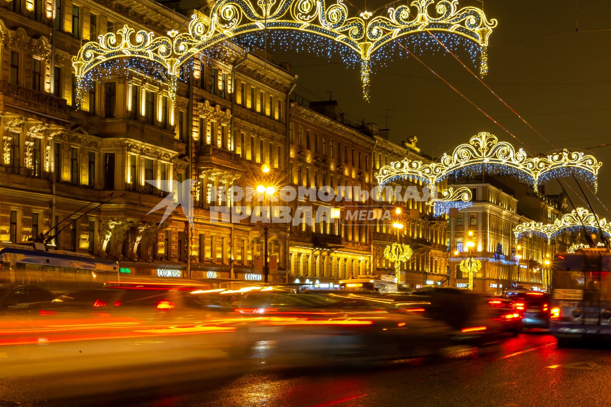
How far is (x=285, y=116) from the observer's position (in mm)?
61995

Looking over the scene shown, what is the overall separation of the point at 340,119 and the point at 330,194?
7737 millimetres

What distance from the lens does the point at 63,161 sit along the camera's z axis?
39584 millimetres

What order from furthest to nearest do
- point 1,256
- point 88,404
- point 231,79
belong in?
point 231,79 > point 1,256 > point 88,404

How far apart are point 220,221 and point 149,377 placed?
39.1 metres

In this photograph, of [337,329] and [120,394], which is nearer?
[120,394]

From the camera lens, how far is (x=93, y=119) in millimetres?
41729

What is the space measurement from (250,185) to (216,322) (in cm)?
4115

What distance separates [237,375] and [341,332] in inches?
123

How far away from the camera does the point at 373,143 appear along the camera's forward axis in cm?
7739

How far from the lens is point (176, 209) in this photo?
47593mm

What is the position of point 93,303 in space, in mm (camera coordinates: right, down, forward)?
(-4254, 2007, 17264)

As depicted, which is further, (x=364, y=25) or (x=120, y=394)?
(x=364, y=25)

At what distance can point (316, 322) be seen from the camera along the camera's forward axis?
16581 mm

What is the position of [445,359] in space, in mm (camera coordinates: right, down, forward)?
(3098, 3443, 19070)

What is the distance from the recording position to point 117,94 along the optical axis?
43.1 m

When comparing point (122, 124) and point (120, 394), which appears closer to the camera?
point (120, 394)

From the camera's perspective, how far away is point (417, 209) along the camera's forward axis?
52071 mm

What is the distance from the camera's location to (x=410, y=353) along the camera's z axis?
63.3 ft

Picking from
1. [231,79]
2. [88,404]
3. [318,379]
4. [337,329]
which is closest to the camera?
[88,404]

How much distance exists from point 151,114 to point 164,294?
29376mm

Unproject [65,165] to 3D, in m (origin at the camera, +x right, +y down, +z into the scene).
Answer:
(-11.14, -1.78, 39.74)

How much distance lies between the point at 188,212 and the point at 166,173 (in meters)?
3.23
